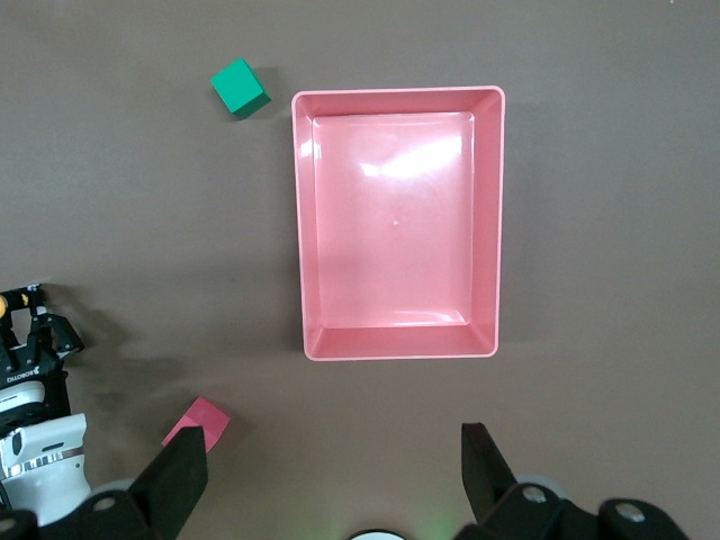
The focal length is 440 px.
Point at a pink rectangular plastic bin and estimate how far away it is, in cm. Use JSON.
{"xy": [398, 168], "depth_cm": 59.4}
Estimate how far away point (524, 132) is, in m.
0.58
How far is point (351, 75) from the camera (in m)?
0.57
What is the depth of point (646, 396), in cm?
65.1
